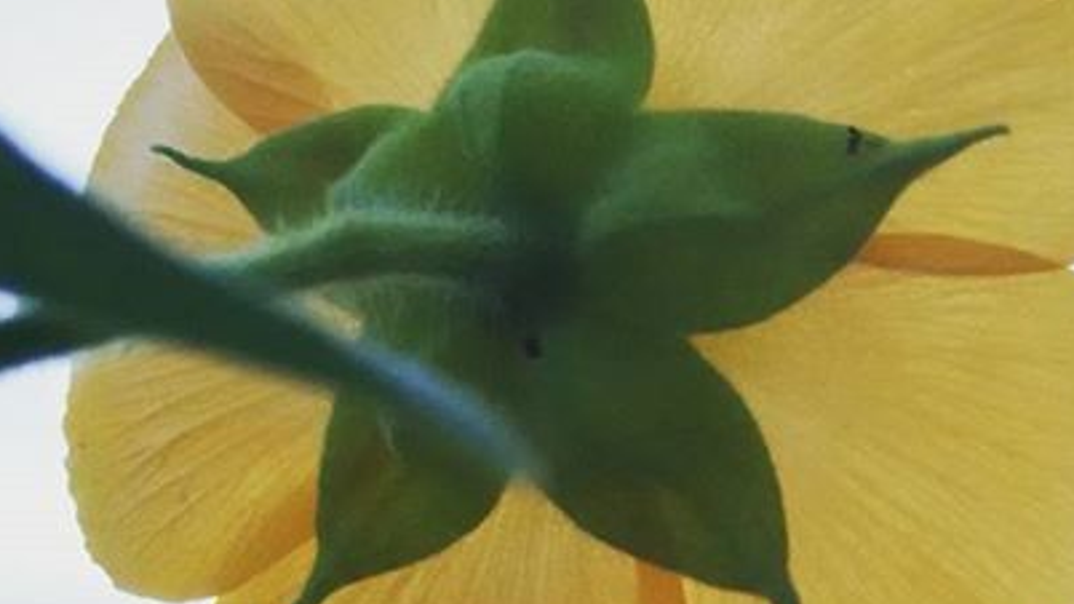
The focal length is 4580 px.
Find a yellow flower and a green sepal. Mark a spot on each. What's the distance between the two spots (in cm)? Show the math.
Yellow flower: at (861, 388), depth: about 17.3 cm
Green sepal: at (744, 215), depth: about 16.1 cm
Difference across the image: about 0.7 cm
Depth difference = 17.3 - 16.1 = 1.2 cm
Distance = sqrt(difference across the image^2 + depth difference^2) = sqrt(0.7^2 + 1.2^2) = 1.4 cm
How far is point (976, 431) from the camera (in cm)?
17.5
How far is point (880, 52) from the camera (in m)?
0.171
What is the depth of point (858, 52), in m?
0.171
